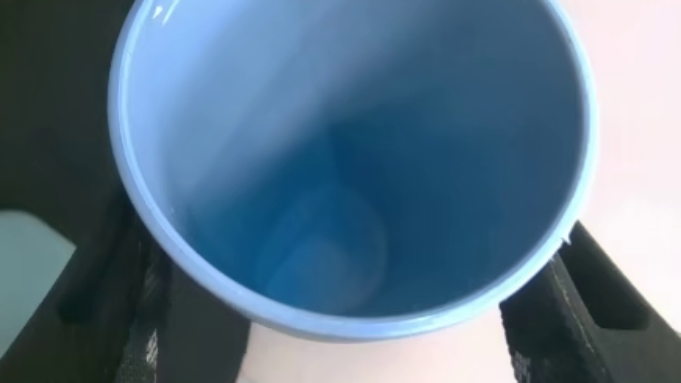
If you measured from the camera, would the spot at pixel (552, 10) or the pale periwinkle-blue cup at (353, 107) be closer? The spot at pixel (552, 10).
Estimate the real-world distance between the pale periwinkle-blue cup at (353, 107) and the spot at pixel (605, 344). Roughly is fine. 0.08 m.
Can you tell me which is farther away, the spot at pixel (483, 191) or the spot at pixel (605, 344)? The spot at pixel (483, 191).
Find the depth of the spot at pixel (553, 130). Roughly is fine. 0.09 m.
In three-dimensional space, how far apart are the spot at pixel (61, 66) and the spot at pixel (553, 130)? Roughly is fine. 0.27 m.
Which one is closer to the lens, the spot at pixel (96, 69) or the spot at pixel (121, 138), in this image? The spot at pixel (121, 138).
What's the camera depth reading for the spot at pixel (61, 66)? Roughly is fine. 0.27 m.
